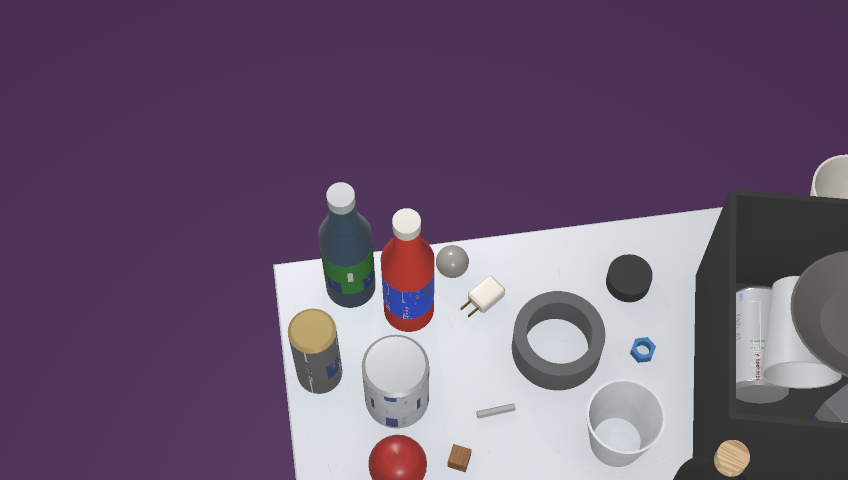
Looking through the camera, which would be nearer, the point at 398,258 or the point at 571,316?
the point at 398,258

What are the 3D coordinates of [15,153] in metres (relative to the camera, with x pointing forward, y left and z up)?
(2.794, 0.801, 0.170)

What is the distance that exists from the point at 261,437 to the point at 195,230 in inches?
17.25

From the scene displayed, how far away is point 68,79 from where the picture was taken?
2.870 metres

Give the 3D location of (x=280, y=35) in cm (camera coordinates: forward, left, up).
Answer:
(291.6, 29.4, 41.9)

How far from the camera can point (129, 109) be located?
111.74 inches

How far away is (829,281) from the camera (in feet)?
5.119

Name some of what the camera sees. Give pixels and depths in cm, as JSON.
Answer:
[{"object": "cup", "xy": [624, 421], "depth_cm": 163.9}]

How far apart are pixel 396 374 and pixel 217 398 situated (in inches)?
42.54

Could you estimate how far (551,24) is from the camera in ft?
9.604

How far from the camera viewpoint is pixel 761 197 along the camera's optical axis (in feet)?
5.003

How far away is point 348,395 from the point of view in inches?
65.26

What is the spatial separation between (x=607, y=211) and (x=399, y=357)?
4.093ft

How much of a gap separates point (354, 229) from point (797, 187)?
56.79 inches

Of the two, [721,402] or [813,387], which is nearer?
[721,402]

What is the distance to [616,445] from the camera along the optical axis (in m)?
1.626

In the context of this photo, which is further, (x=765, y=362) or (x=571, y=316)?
(x=571, y=316)

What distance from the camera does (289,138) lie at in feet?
9.212
